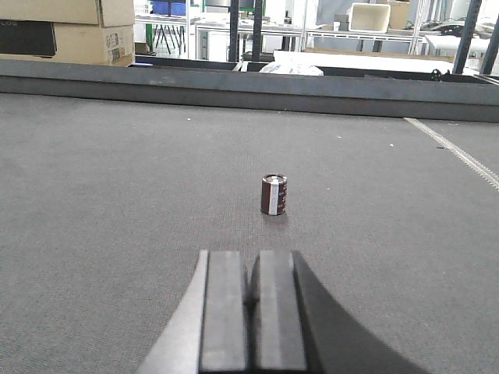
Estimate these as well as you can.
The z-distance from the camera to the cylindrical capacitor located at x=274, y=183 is 45.5 centimetres.
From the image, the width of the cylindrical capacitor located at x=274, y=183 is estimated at 2.9 centimetres.
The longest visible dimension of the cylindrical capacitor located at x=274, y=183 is 4.9 centimetres.
